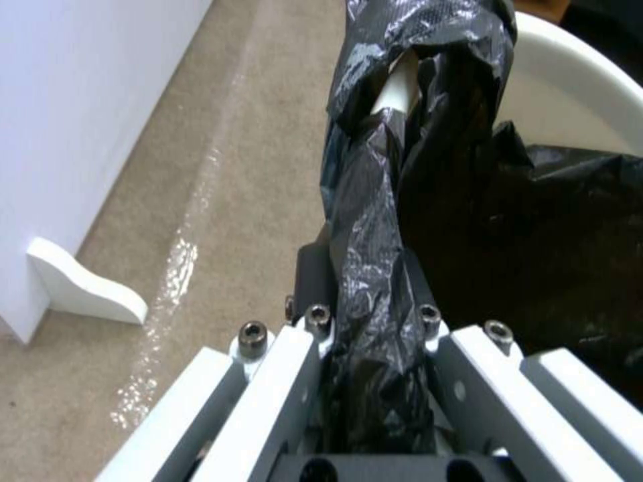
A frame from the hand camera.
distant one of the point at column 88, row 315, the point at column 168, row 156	The point at column 168, row 156.
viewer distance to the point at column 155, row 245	61.6 centimetres.
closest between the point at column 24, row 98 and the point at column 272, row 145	The point at column 24, row 98.
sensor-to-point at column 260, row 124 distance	84.9 centimetres.
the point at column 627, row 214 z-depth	16.3 centimetres.
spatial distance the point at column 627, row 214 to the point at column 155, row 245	65.0 centimetres.
